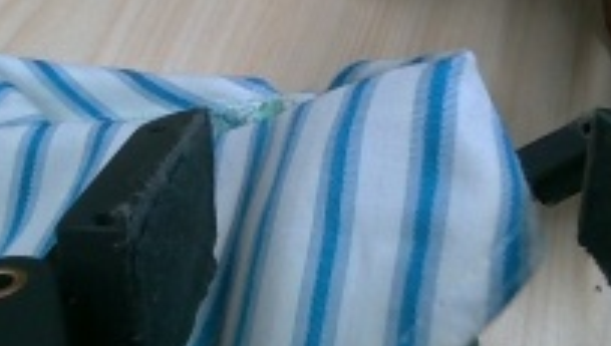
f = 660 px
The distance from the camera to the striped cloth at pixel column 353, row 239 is 0.123 m.
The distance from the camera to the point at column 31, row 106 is 0.176 m.
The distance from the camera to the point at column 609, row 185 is 0.095 m.
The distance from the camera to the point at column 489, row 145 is 0.119 m.
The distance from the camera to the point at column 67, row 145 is 0.156 m.
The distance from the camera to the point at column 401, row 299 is 0.119 m.
